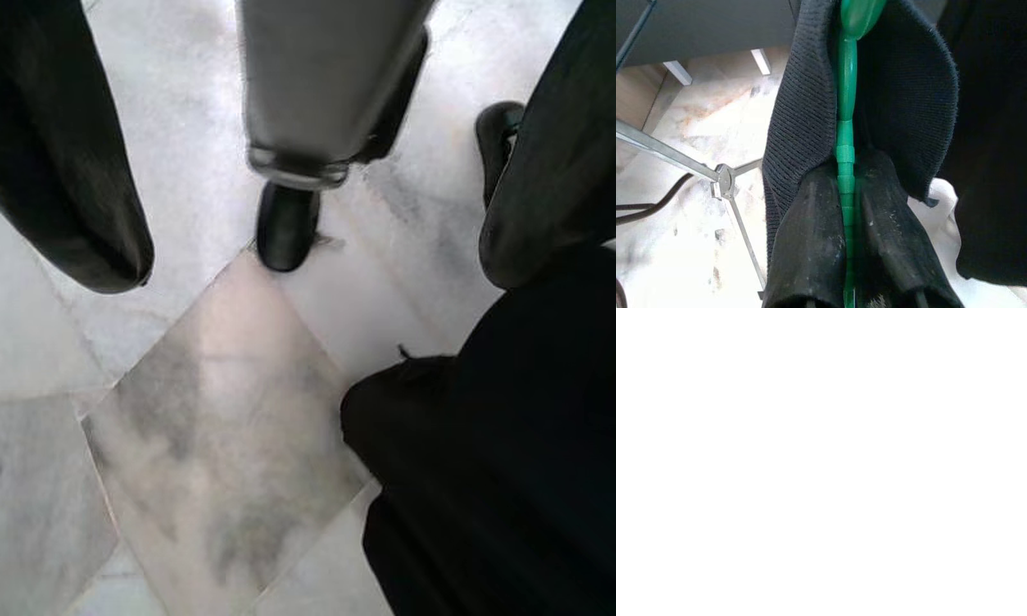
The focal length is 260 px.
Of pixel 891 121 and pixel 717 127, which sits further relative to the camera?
pixel 717 127

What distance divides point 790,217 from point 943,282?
3.8 cm

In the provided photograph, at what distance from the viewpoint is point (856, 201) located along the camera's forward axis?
0.074m

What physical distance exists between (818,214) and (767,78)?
1.111 meters

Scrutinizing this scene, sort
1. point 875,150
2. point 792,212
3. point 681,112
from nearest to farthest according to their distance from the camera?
point 792,212
point 875,150
point 681,112

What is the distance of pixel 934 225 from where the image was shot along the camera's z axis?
2.361 feet

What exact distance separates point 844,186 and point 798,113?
1.11 inches

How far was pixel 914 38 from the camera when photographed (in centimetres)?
7.6

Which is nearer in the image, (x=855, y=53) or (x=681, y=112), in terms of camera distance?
(x=855, y=53)

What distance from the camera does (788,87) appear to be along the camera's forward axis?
3.39 inches

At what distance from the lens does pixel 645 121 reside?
3.640 feet

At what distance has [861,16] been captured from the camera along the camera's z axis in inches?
2.55

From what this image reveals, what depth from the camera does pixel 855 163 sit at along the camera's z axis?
85 mm

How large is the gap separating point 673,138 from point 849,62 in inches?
45.01

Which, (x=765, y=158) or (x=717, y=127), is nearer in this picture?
(x=765, y=158)

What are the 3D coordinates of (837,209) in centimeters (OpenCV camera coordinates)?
(0.4, 1.4, 6.4)

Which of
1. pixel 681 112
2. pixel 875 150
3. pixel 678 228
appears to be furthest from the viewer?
pixel 681 112

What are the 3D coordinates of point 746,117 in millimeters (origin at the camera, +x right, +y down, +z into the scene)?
(-293, -144, 1018)

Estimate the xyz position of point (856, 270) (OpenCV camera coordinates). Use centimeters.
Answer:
(1.0, 3.1, 6.9)

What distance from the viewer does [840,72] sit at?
0.254ft

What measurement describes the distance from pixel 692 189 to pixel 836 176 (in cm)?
95.4

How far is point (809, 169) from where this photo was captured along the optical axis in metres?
0.083

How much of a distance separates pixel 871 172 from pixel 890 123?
32 millimetres
